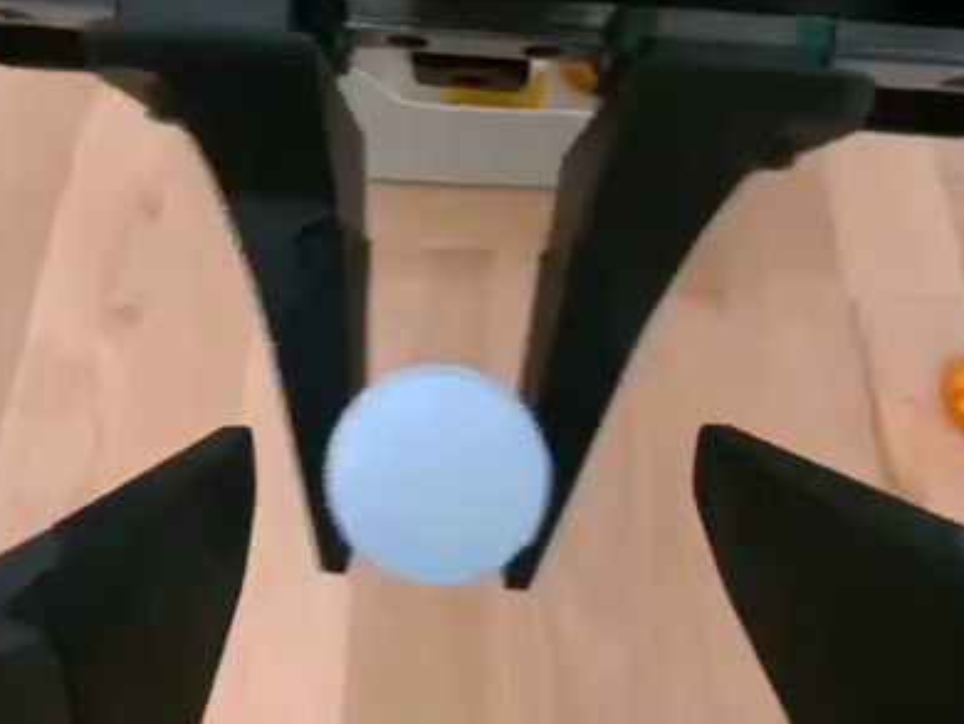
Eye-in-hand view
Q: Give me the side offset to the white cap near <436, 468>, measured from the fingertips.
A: left by 0.007 metres
